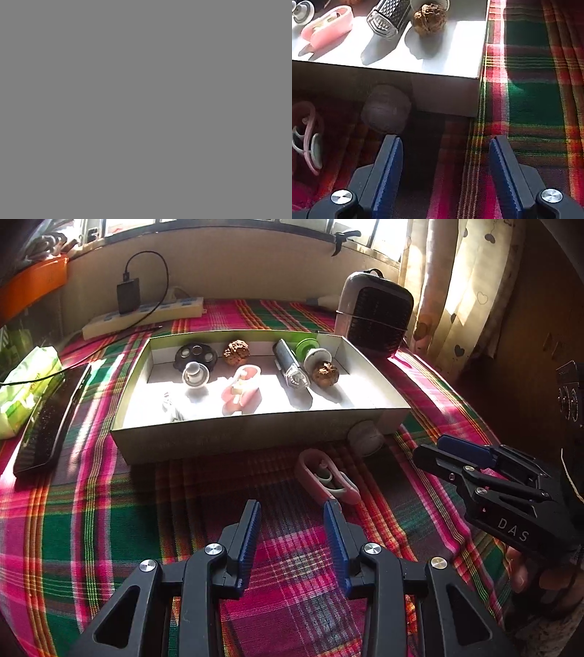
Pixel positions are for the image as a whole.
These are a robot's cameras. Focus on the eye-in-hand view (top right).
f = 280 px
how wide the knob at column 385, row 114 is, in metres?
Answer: roughly 0.026 metres
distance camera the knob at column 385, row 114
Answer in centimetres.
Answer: roughly 15.2 centimetres
